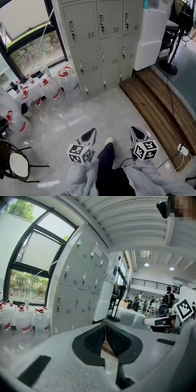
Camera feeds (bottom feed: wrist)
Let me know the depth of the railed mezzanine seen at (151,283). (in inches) 182.8 inches
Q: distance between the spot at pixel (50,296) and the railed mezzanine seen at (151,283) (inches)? 295.1 inches
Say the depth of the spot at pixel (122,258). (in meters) 3.478 meters
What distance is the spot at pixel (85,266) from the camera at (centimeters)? 88.2 centimeters
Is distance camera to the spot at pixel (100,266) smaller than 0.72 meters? No
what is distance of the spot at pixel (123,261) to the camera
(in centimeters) 402.5 centimeters
